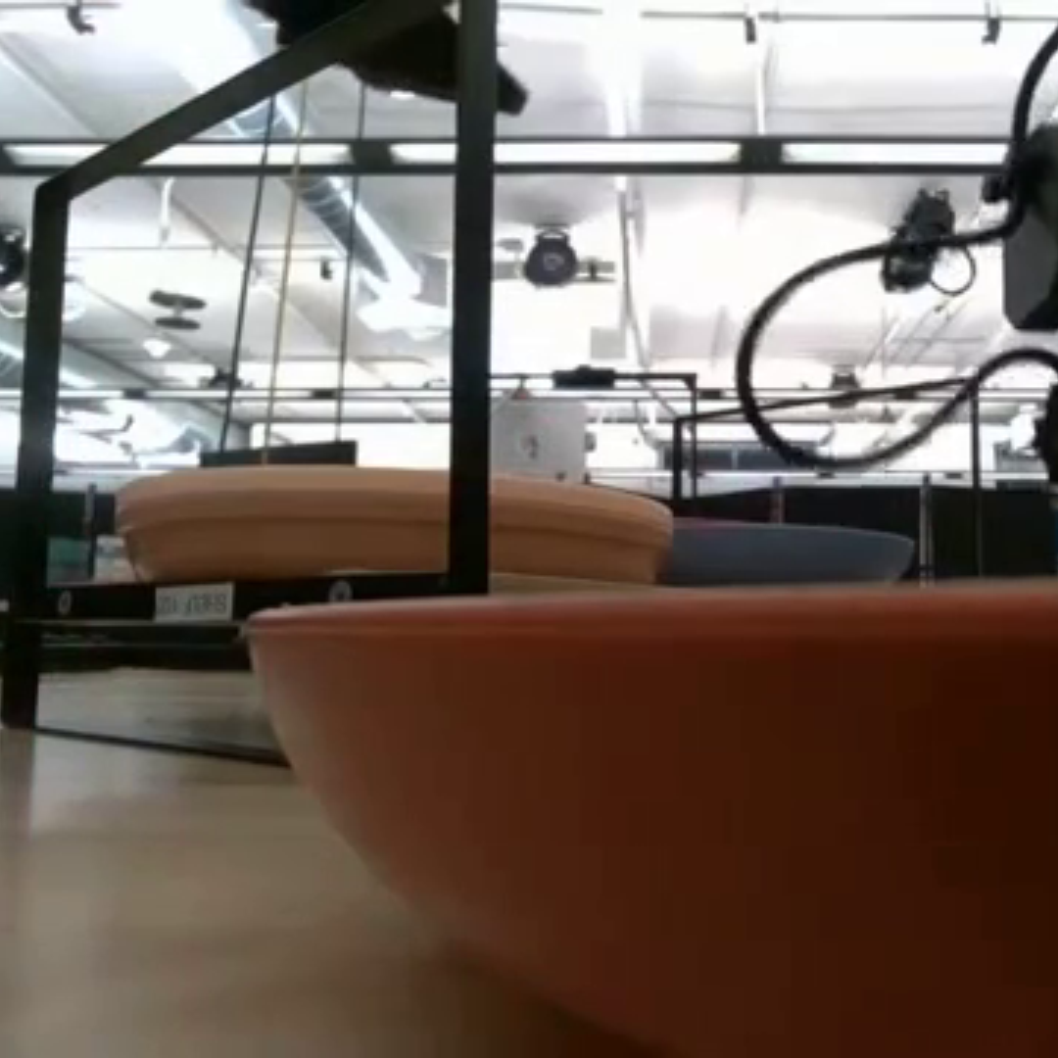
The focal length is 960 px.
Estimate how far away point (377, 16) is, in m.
0.377
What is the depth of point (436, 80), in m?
0.385
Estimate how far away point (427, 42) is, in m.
0.379
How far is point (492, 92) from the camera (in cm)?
39.1
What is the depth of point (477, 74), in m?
0.387
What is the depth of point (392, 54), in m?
0.377
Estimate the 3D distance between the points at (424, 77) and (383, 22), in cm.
2.5
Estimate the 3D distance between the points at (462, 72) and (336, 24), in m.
0.049
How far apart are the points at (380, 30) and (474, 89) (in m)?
0.041
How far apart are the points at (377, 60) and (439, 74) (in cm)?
2.4
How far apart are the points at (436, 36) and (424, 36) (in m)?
0.005
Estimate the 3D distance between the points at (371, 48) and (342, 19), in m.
0.014
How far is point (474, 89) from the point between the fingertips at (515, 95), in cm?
2.0
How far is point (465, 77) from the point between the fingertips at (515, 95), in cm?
2.4
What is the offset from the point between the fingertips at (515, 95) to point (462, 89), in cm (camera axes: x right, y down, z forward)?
-1.9, 0.4, -1.4
